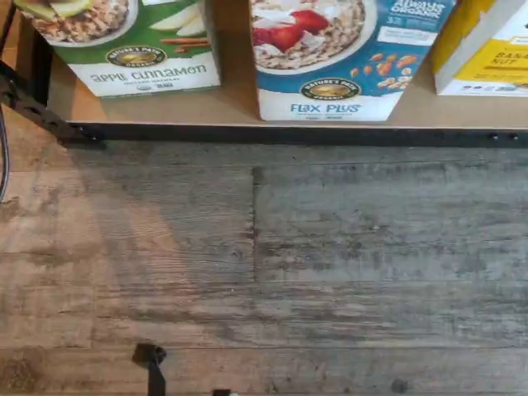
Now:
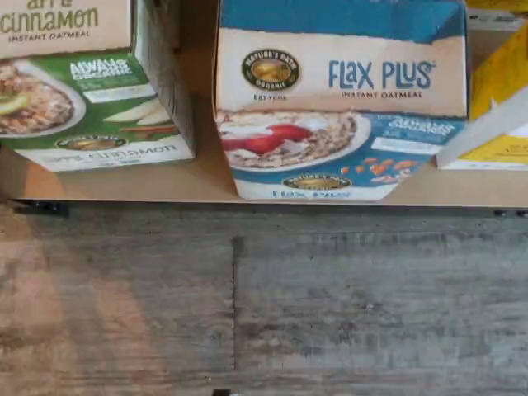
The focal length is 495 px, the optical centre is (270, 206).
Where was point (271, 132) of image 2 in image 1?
[294, 20]
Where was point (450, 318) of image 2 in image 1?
[449, 238]
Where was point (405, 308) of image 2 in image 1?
[408, 229]
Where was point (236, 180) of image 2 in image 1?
[259, 91]
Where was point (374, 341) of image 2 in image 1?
[379, 258]
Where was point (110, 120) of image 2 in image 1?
[156, 27]
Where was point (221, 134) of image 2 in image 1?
[253, 20]
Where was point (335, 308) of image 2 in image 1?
[344, 230]
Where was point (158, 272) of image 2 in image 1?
[186, 198]
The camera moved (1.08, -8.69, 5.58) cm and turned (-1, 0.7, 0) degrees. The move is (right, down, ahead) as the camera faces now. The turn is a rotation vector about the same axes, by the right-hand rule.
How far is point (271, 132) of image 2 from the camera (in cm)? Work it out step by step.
Same point in image 1: (294, 20)
Lens distortion: small
Corrected for the turn = (294, 20) rotated by (1, -0.7, 0) degrees = (288, 10)
Disparity in y = 10 - 132 = -122 px
Pixels from centre = 10 - 206 = -196 px
Depth = (focal length * move down - pixels from centre * move ahead) / disparity = (495 * (-8.69) - (-196) * 5.58) / (-122) = (-4301.55 - (-1093.68)) / (-122) = -3207.87 / (-122) = 26.3 cm
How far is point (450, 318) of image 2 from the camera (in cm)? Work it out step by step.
Same point in image 1: (449, 238)
Lens distortion: small
Corrected for the turn = (449, 238) rotated by (1, -0.7, 0) degrees = (442, 229)
Disparity in y = 229 - 318 = -89 px
Pixels from centre = 229 - 206 = 23 px
Depth = (focal length * move down - pixels from centre * move ahead) / disparity = (495 * (-8.69) - 23 * 5.58) / (-89) = (-4301.55 - 128.34) / (-89) = -4429.89 / (-89) = 49.8 cm
